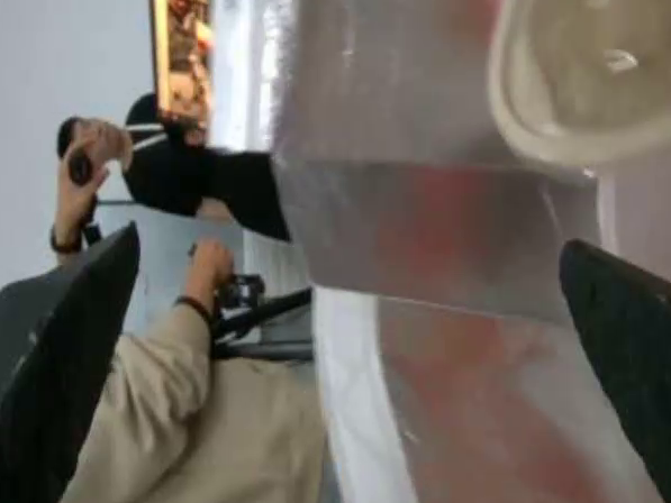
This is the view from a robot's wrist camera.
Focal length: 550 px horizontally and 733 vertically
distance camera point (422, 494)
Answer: 9.1 in
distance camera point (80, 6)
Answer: 126.9 in
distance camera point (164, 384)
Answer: 33.7 in
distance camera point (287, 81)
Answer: 12.7 in
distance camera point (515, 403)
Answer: 10.8 in
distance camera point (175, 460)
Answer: 34.5 in
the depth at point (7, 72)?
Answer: 119.5 in
